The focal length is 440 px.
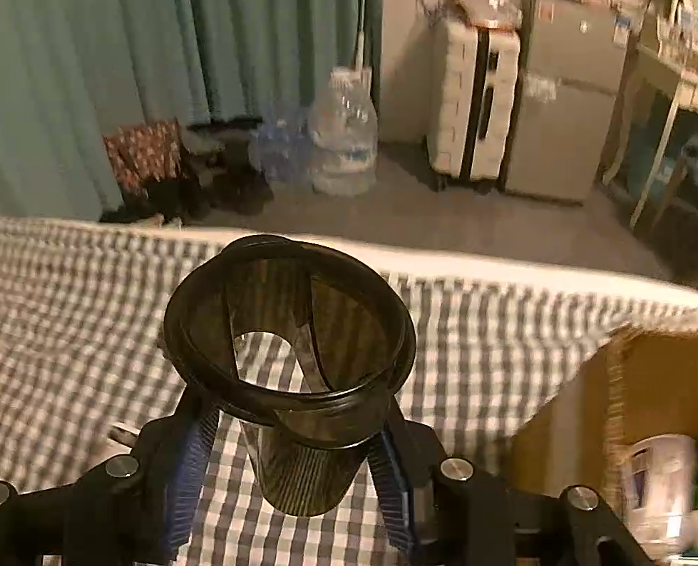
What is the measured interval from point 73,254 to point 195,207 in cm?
103.1

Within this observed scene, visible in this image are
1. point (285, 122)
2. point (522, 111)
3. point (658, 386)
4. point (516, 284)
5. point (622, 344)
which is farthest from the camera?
point (285, 122)

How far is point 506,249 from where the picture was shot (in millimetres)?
1395

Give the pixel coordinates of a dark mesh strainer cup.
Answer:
[297, 363]

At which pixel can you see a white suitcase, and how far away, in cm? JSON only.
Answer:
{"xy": [472, 107], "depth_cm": 137.7}

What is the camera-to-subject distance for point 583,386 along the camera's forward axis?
0.205 m

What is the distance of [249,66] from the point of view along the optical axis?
1.785 m

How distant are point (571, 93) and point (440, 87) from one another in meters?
0.473

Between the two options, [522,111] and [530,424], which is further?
[522,111]

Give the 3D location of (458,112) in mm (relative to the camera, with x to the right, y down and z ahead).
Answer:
(387, -578, 1401)

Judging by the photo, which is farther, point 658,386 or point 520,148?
point 520,148

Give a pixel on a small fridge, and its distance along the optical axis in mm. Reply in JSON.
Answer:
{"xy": [565, 100], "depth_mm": 1300}

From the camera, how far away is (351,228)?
1433 millimetres

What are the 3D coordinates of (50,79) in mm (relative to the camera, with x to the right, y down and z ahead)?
(-822, -580, 932)

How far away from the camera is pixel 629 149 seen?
1598mm

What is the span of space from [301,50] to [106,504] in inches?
77.94

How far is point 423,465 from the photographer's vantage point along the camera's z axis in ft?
0.269

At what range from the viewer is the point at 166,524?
0.212 feet

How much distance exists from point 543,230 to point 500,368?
4.240ft

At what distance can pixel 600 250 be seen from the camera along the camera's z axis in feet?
4.629
